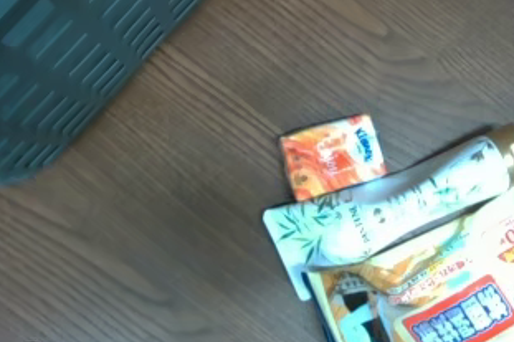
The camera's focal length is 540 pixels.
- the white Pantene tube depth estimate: 411 mm
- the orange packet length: 73 mm
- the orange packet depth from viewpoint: 416 mm
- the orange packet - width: 51 mm
